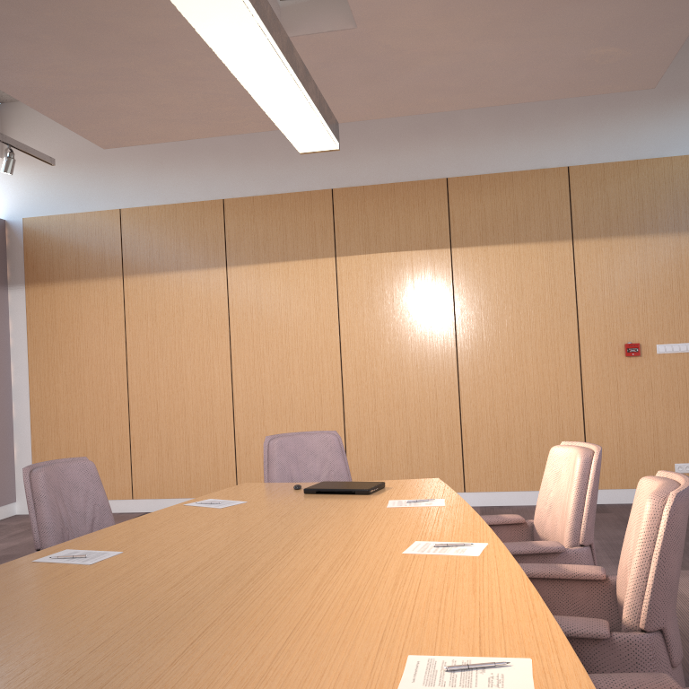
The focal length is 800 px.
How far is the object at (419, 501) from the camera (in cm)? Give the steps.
Endpoints: (407, 501), (433, 500)
True size ≈ 10.9 cm
Size in the image = √((433 − 407)² + (501 − 500)²) = 26 px
Distance from the camera = focal length × true size / size in the image = 800 × 10.9 / 26 = 335.4 cm
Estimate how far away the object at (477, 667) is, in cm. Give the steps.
Endpoints: (444, 669), (510, 662)
True size ≈ 12.2 cm
Size in the image = √((510 − 444)² + (669 − 662)²) = 66 px
Distance from the camera = focal length × true size / size in the image = 800 × 12.2 / 66 = 147.9 cm
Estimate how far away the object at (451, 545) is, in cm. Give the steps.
Endpoints: (433, 545), (473, 544)
True size ≈ 12.1 cm
Size in the image = √((473 − 433)² + (545 − 544)²) = 40 px
Distance from the camera = focal length × true size / size in the image = 800 × 12.1 / 40 = 242.0 cm
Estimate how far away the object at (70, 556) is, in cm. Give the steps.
Endpoints: (51, 556), (86, 556)
True size ≈ 11.3 cm
Size in the image = 86 − 51 = 35 px
Distance from the camera = focal length × true size / size in the image = 800 × 11.3 / 35 = 258.3 cm
